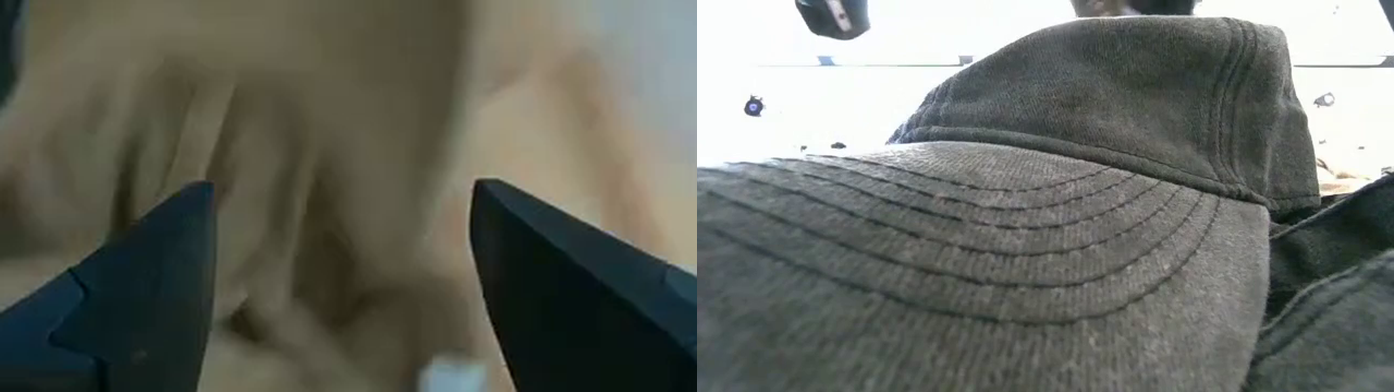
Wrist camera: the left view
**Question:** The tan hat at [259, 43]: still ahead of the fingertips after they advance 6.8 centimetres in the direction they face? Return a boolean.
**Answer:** true

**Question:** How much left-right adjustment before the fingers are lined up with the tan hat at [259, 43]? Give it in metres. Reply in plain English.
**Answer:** Centering the tool tip on the tan hat at [259, 43] calls for a sideways translation of 0.025 metres to the left.

